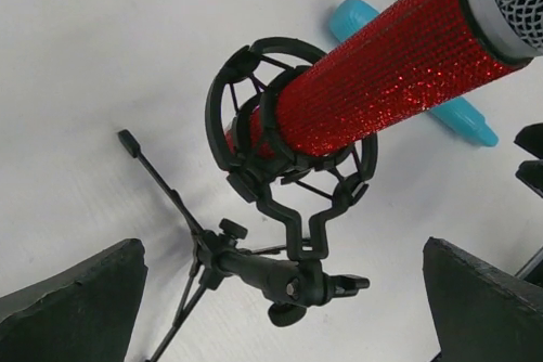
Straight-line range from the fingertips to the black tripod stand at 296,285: 7.5 centimetres.
